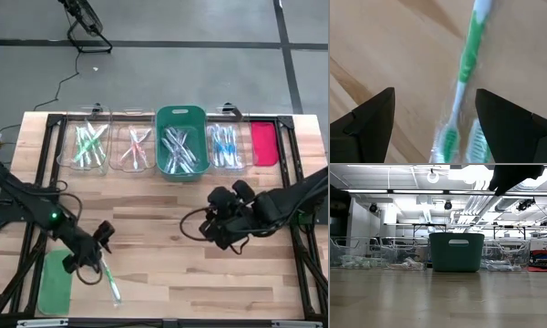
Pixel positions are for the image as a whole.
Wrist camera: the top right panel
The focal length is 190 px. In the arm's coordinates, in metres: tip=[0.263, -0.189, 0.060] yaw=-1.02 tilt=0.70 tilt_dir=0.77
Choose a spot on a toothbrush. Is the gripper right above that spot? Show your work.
Toothbrush: at (472, 48)
Going straight down, the gripper lands at: (445, 110)
Offset right in the picture ~ 0.026 m
Offset up in the picture ~ 0.052 m
Picture right, in the arm's axes = (cos(yaw), sin(yaw)) = (cos(-1.02), sin(-1.02)) = (0.523, -0.852)
Picture up, in the arm's axes = (-sin(yaw), cos(yaw)) = (0.852, 0.523)
Move = offset right * picture right + offset up * picture up = 0.026 * (0.523, -0.852) + 0.052 * (0.852, 0.523) = (0.058, 0.005) m
Goal = tip + move = (0.263, -0.189) + (0.058, 0.005) = (0.321, -0.184) m
Distance to move = sqrt(0.058**2 + 0.005**2) = 0.058 m
Lined up (within 0.02 m)? 0.058 >= 0.02, so no
